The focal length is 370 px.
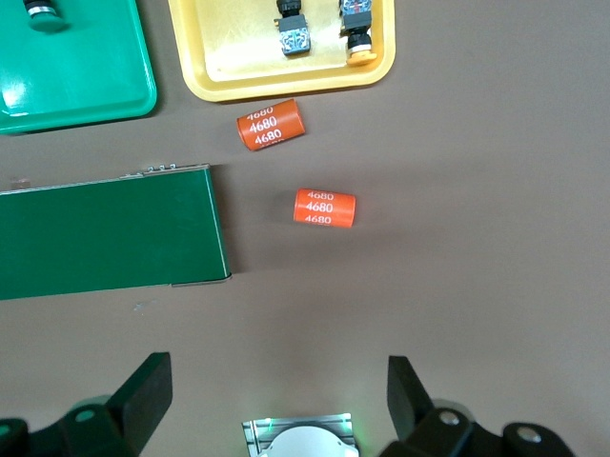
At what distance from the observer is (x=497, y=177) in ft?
1.69

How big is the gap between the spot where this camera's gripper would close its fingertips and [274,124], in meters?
0.36

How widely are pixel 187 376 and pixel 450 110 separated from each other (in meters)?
0.60

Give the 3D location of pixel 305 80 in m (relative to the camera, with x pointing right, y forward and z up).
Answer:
(-0.002, 0.465, 0.190)

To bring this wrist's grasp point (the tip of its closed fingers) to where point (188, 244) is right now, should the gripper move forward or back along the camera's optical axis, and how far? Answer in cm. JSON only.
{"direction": "forward", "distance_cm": 32.7}

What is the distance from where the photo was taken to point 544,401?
63.5cm

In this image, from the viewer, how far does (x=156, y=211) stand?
47.7 centimetres

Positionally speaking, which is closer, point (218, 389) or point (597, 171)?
point (597, 171)

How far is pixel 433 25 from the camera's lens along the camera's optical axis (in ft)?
1.50

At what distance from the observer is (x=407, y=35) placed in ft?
1.52

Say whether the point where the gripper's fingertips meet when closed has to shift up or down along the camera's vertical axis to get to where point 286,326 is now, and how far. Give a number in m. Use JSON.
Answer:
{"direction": "down", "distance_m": 0.097}

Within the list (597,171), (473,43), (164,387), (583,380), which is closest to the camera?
(164,387)

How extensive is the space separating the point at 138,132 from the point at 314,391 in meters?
0.51

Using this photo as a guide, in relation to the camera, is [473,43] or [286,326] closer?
[473,43]

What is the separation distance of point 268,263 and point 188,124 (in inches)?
9.13

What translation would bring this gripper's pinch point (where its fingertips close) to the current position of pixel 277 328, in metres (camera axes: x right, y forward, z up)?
(-0.038, 0.443, -0.103)

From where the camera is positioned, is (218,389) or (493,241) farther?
(218,389)

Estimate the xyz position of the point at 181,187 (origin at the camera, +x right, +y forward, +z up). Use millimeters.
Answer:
(-159, 466, 55)

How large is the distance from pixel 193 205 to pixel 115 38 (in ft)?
0.79

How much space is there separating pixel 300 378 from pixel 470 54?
556 mm

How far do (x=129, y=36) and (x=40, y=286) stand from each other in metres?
0.36

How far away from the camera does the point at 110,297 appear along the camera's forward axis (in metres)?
0.60

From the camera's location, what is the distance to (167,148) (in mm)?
519

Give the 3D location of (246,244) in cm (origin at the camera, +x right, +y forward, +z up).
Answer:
(-9.3, 56.1, -2.1)

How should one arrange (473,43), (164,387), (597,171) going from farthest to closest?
1. (597,171)
2. (473,43)
3. (164,387)

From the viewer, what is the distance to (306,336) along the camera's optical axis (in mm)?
610

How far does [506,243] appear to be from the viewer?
546mm
